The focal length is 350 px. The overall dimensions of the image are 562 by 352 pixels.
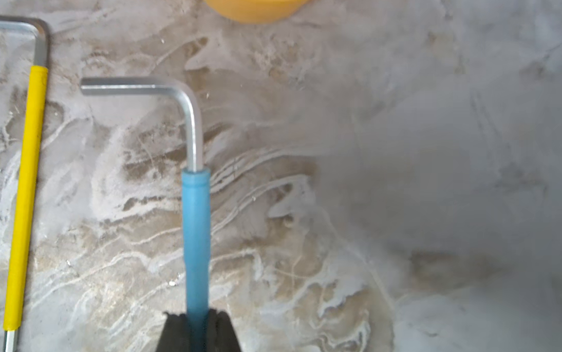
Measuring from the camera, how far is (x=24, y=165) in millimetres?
168

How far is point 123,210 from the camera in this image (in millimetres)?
189

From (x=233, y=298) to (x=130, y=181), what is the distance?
0.086 m

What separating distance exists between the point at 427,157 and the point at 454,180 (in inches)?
0.77

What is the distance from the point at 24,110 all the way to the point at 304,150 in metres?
0.167

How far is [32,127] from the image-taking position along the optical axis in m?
0.168

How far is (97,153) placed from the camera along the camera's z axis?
18.4 cm

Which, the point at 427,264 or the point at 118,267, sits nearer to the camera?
the point at 118,267

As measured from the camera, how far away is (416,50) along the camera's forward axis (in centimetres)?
22.1

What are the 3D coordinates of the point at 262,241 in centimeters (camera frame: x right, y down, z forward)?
(-1.3, 3.4, 20.8)

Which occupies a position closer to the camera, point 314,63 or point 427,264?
point 314,63

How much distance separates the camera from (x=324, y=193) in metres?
0.214

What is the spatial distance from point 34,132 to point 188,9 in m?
0.112

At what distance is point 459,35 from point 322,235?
13.6 centimetres

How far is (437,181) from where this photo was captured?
0.227 metres

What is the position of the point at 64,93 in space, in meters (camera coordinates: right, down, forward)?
(-0.126, -0.044, 0.177)

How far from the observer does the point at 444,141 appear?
22.7cm

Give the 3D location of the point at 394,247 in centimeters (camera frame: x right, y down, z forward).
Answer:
(6.1, 3.6, 22.4)

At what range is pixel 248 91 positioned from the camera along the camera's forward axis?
201 millimetres

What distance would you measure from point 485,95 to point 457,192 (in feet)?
0.181
